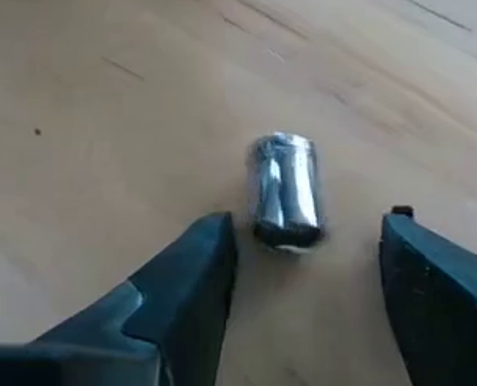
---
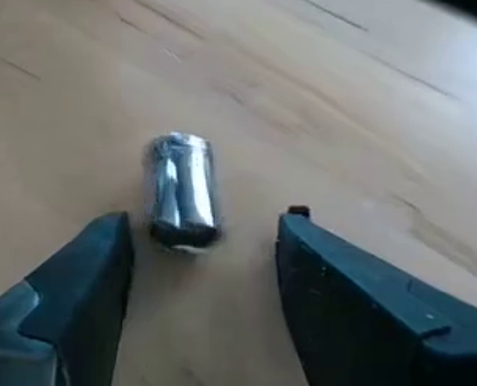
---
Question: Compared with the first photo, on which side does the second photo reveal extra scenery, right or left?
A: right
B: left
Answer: A

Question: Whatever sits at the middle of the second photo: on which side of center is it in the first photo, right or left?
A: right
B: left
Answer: A

